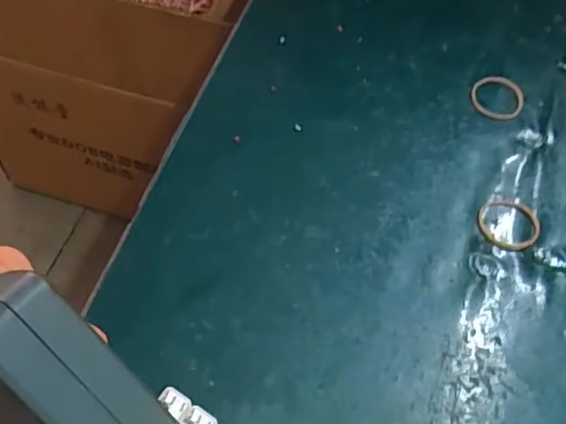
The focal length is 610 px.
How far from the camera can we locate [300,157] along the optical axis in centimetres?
35.0

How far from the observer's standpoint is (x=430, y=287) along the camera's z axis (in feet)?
1.039

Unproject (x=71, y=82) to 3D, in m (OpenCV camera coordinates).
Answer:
(-0.301, -0.183, 0.865)

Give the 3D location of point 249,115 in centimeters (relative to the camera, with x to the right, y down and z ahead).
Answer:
(-2.1, -5.6, 36.8)

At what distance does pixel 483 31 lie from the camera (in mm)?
417

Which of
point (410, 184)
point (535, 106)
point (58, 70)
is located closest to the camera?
point (410, 184)

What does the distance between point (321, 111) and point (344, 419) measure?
0.179m

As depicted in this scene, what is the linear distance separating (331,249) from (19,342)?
0.671 feet

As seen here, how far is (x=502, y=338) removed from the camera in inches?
11.99

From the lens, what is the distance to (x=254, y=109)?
37.2cm

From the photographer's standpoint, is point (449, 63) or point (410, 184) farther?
point (449, 63)

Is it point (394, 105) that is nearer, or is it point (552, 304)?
point (552, 304)

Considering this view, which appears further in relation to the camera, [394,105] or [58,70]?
[58,70]

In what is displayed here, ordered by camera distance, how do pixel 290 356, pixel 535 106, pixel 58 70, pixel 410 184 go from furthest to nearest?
pixel 58 70, pixel 535 106, pixel 410 184, pixel 290 356

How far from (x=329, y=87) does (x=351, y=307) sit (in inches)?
5.58

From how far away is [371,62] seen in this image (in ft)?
1.287

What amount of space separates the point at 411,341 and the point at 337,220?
73 mm

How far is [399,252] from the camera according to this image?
0.327 m

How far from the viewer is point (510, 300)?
0.316 meters

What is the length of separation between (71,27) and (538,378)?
68.6 cm

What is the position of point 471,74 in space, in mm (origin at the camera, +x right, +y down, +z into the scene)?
(112, -81, 395)

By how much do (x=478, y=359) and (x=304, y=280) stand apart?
9.1 cm

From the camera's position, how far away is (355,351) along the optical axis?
295 mm
